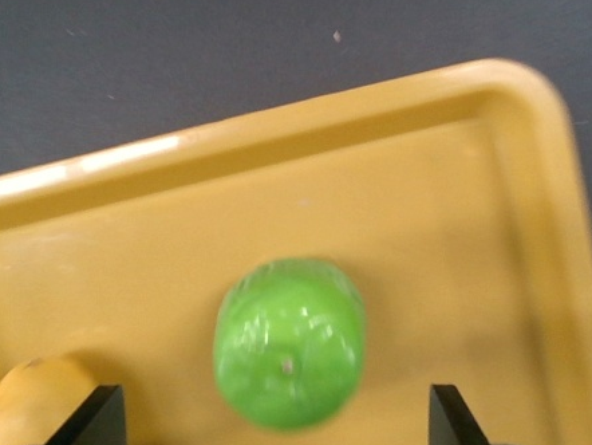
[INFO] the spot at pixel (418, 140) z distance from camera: 26cm.
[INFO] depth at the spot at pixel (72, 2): 26cm.
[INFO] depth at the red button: No red button visible.
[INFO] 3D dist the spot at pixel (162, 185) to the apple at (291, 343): 11cm.
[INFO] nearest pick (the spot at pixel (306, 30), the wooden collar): Can't see any wooden collar.
